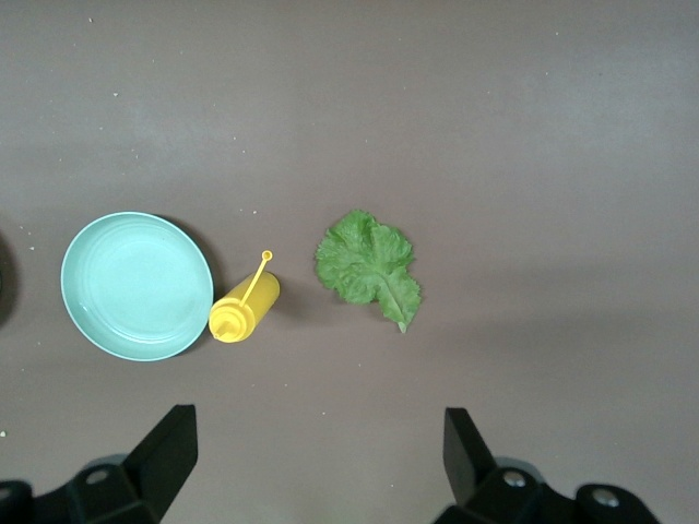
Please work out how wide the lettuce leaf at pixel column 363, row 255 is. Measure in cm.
Just about 14.3 centimetres.
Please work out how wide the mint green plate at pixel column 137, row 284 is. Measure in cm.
Just about 19.9 centimetres.
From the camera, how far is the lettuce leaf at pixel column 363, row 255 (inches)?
Maybe 21.3 inches.
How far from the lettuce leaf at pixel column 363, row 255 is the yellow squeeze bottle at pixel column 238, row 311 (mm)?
188 millimetres
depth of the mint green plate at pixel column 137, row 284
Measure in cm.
Roughly 56.1 centimetres.
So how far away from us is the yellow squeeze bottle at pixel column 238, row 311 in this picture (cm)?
41.3 centimetres or so.
